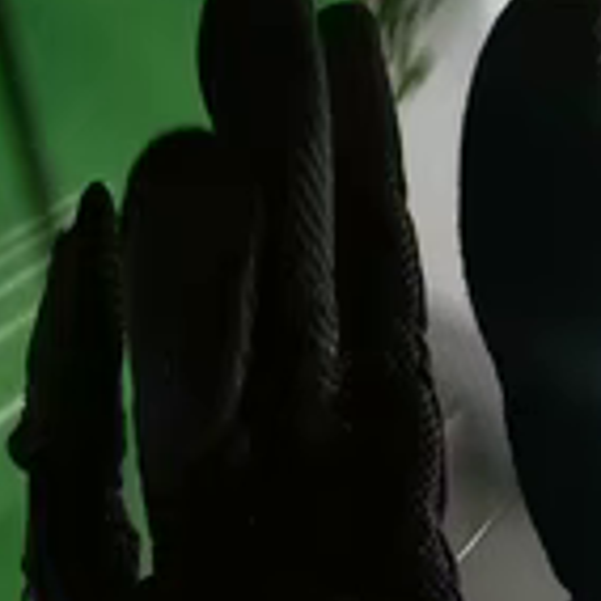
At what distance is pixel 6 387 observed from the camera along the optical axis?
112.6 centimetres

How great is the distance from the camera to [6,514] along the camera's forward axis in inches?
45.29

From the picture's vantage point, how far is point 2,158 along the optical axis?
1.077 metres

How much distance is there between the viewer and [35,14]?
1.084 metres

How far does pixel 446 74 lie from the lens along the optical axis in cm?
270.2

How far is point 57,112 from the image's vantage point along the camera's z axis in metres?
1.124

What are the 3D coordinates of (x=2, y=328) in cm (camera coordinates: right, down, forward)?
(-73.9, 3.7, 111.2)

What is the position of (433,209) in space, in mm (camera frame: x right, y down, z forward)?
(735, -282, 2780)

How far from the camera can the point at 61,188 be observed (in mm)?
1141

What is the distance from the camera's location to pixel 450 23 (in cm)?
265.9

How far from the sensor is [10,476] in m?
1.151

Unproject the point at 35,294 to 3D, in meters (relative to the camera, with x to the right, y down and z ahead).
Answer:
(-0.665, -0.010, 1.141)
